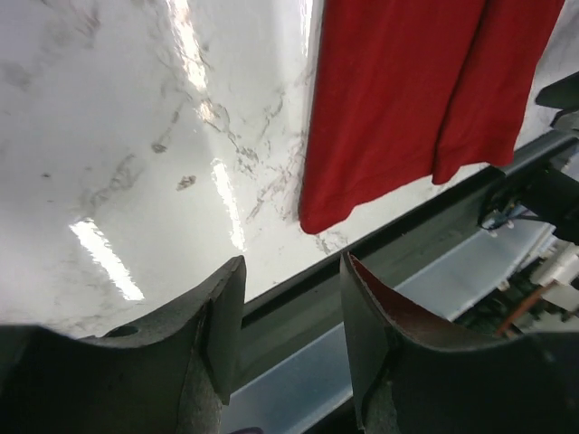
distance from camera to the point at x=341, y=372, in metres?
0.591 m
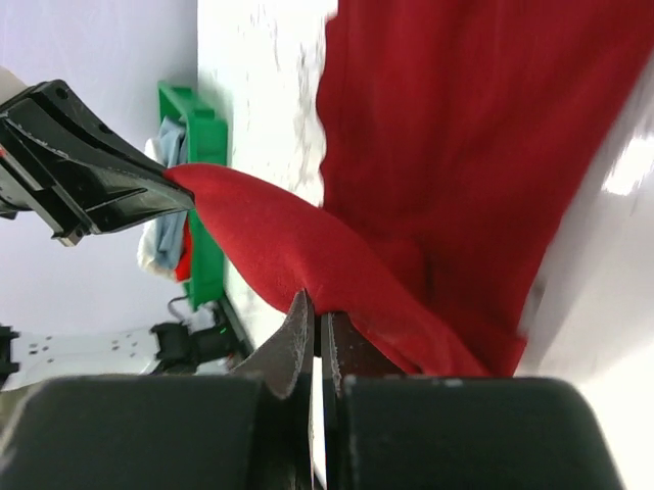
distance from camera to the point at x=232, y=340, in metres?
0.716 m
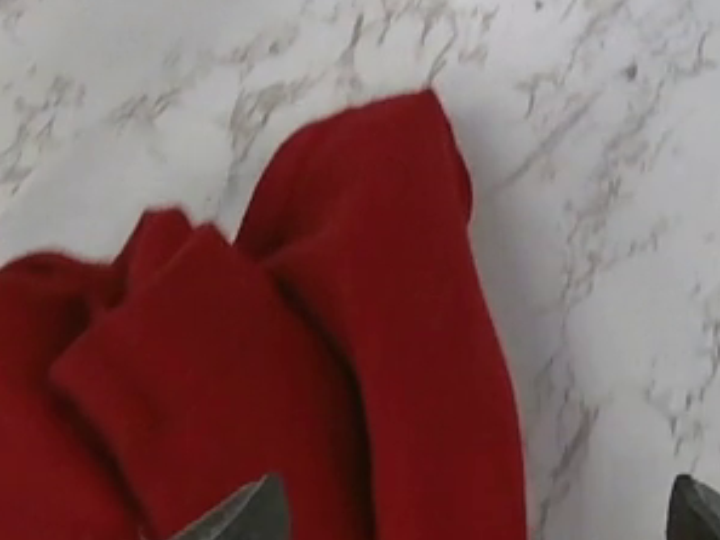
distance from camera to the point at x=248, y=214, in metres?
0.295 m
